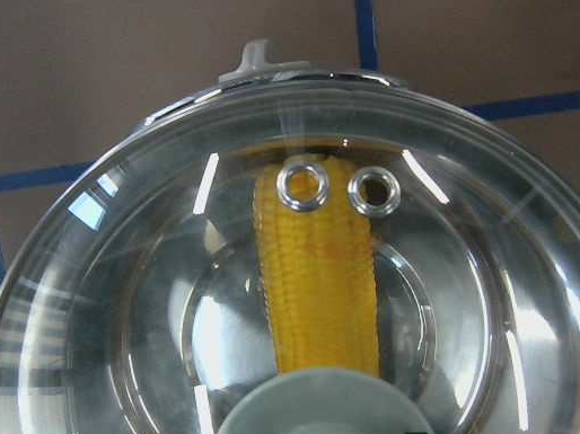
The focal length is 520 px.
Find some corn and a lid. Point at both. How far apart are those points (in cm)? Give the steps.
Corn: pixel (316, 255), depth ≈ 21.6 cm
Lid: pixel (290, 221), depth ≈ 21.6 cm
Offset in the image plane ≈ 1.8 cm
Depth offset = 21.6 - 21.6 = 0.0 cm
Distance = √(offset in the image plane² + depth offset²) = √(1.8² + 0.0²) = 1.8 cm
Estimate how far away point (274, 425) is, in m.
0.15
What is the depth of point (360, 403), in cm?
15.3
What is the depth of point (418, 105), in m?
0.17
